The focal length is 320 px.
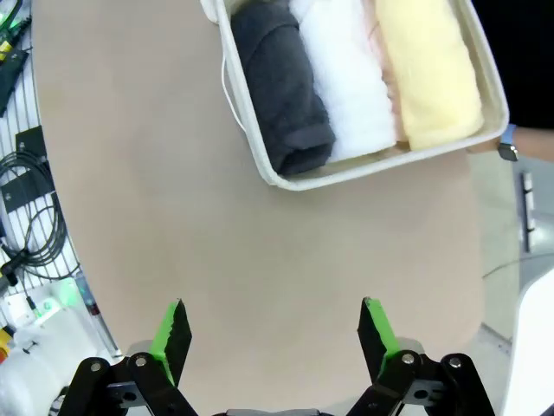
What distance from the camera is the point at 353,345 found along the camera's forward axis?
399 mm

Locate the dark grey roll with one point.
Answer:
(281, 87)

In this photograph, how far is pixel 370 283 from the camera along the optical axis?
1.251 ft

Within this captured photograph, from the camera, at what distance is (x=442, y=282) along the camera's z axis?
383 millimetres

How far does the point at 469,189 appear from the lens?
34.8cm

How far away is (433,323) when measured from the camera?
396 mm

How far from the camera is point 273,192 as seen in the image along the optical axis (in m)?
0.349

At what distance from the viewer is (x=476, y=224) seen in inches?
14.10

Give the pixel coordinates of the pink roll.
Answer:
[396,102]

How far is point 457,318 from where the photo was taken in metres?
0.394
